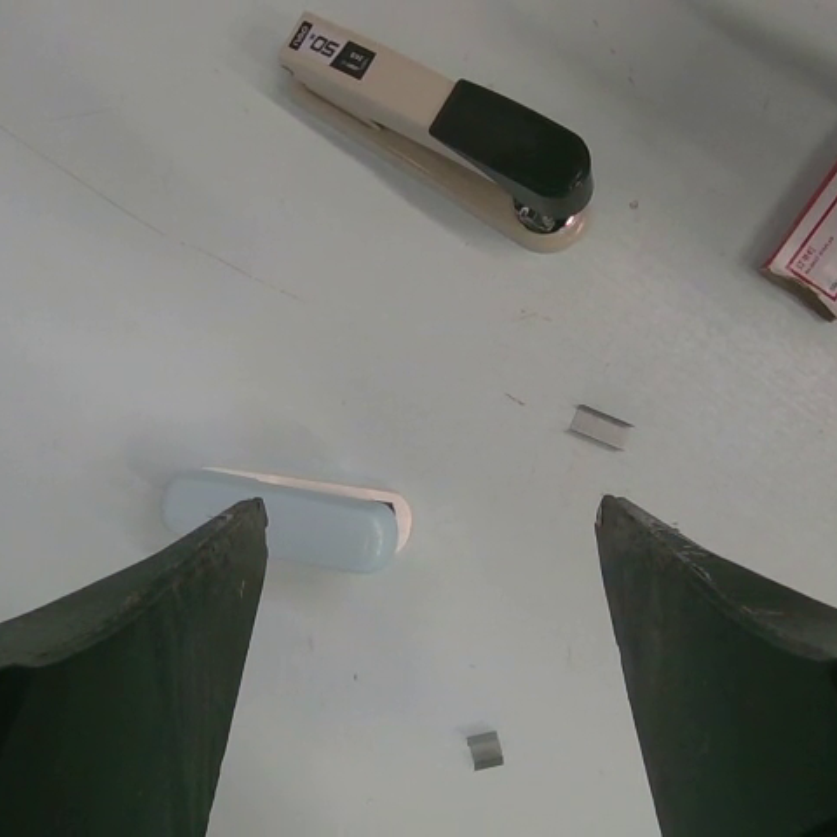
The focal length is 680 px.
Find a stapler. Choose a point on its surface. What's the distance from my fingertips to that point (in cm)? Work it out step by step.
Where the fingertips would meet: pixel (428, 505), depth ≈ 14.9 cm
Stapler: pixel (510, 164), depth ≈ 25.9 cm
Ahead = object depth − fingertip depth = 25.9 − 14.9 = 11.0 cm
Right of the fingertips ≈ 3.0 cm
Down from the fingertips ≈ -11.7 cm
Total distance = √(ahead² + right² + down²) = √(11.0² + 3.0² + (-11.7)²) = 16.3 cm
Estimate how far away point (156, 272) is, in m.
0.327
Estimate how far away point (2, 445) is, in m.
0.334
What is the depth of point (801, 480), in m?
0.309
